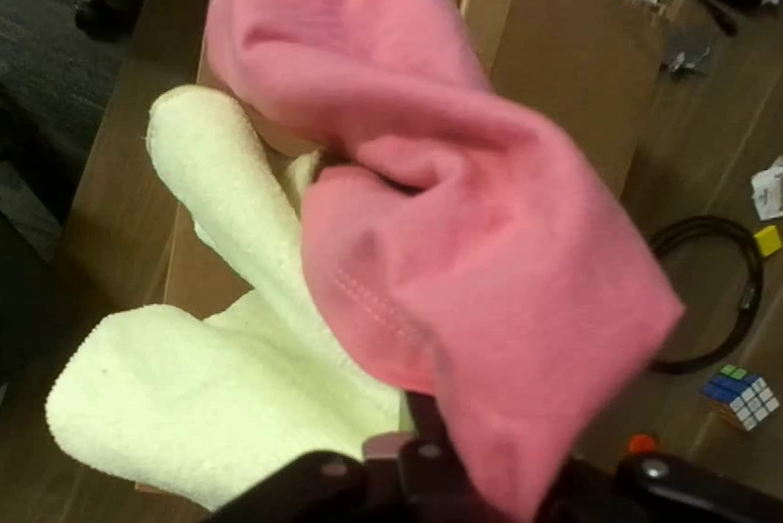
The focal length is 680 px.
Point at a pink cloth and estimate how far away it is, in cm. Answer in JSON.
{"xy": [492, 290], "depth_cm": 13.7}
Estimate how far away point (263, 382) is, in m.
0.172
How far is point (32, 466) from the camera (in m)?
0.800
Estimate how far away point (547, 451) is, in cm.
12.6
